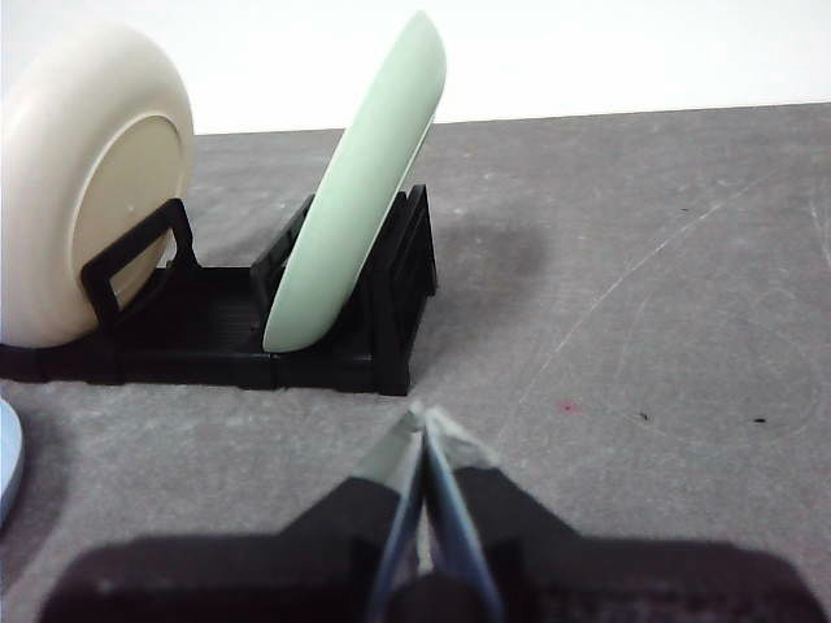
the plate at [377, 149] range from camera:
24 centimetres.
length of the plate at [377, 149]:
17 centimetres.
